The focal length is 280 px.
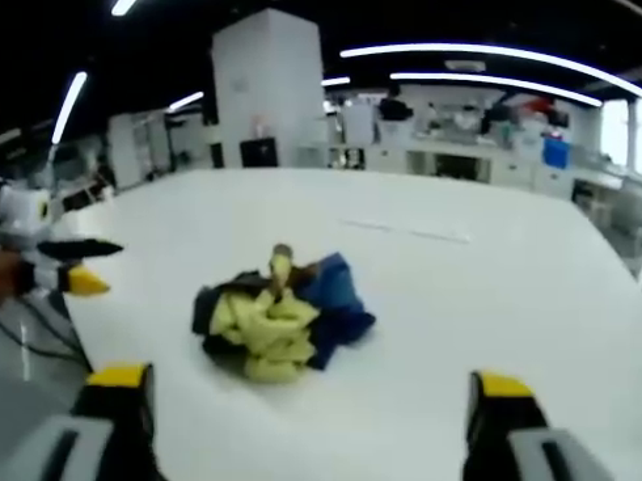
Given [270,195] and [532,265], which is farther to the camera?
[270,195]

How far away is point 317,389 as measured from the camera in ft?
0.77

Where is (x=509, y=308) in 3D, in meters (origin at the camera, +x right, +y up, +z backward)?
(0.264, -0.093, -0.311)

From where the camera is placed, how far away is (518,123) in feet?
14.50

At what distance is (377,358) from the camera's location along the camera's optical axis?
26.9 centimetres

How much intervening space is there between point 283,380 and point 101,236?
0.84 metres

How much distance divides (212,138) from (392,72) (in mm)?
4670

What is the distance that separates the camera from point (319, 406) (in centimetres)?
21.8

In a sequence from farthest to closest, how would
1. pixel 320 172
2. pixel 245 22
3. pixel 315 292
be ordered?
pixel 245 22 > pixel 320 172 > pixel 315 292

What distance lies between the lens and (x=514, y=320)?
28.8 centimetres

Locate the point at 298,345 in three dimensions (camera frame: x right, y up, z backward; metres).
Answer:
(-0.022, -0.106, -0.264)

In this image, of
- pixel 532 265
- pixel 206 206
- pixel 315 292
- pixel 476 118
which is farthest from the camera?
pixel 476 118

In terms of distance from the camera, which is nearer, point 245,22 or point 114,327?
point 114,327

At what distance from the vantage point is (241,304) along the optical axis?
10.82 inches

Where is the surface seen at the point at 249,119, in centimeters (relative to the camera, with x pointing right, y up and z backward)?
(-82.6, 142.7, -294.2)

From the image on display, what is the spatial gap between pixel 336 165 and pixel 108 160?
4632 millimetres

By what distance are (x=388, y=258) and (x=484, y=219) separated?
1.146 ft

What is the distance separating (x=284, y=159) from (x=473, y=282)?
2.90 meters

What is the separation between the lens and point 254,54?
2580mm

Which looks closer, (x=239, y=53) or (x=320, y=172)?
(x=320, y=172)

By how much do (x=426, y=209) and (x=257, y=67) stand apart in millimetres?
2888

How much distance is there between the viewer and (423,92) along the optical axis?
568.3 centimetres

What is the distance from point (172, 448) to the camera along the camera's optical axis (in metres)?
0.16
